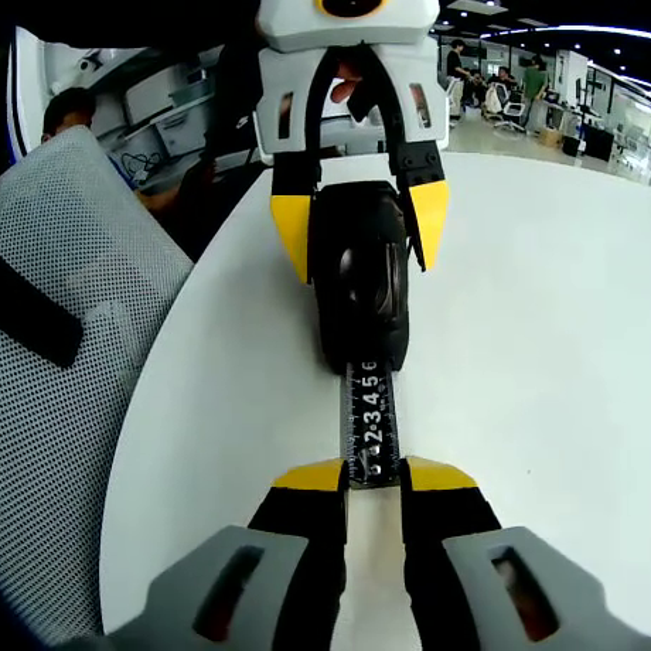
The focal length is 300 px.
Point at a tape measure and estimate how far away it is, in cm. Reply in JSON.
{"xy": [370, 411], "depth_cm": 13.5}
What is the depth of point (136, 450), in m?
0.13
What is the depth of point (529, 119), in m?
3.24
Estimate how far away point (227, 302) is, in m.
0.22
